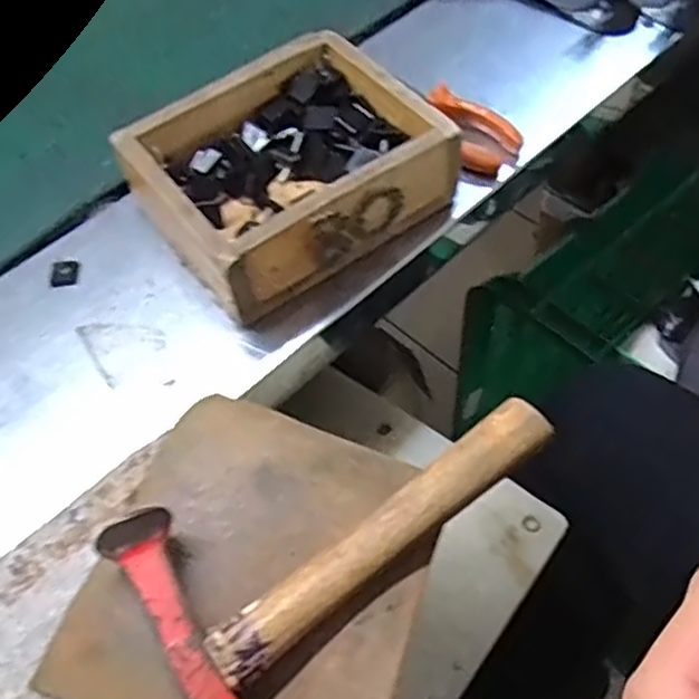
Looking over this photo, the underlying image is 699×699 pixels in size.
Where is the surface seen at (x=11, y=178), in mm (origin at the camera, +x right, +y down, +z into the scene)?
(-277, -141, 605)

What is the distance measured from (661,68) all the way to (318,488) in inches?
24.57

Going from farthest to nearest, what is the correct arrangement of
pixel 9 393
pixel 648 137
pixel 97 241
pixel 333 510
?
pixel 648 137 → pixel 97 241 → pixel 9 393 → pixel 333 510

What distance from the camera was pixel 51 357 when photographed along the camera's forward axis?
46.5 cm

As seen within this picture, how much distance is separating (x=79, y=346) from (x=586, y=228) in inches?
22.78

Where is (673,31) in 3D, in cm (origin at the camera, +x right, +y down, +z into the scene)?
(27.0, -26.4, 61.2)

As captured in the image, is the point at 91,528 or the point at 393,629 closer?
the point at 393,629

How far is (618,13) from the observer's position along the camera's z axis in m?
0.61

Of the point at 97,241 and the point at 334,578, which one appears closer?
the point at 334,578

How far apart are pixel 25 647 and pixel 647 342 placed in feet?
1.91

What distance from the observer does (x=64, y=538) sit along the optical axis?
0.36m

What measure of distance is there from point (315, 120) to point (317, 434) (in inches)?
9.32

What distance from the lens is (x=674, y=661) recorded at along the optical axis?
0.17 meters

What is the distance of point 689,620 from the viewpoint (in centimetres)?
17.7

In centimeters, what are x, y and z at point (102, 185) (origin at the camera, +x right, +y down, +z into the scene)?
(-19.3, -12.8, 57.4)

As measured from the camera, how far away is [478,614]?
0.47 metres

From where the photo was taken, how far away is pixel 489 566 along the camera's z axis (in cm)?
48.6

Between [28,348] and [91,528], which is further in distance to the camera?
[28,348]

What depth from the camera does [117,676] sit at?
0.32 m

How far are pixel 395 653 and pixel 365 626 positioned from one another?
1.7cm

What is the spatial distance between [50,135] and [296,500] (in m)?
0.42

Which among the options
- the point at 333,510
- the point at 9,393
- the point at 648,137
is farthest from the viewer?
the point at 648,137

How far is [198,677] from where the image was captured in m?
0.30
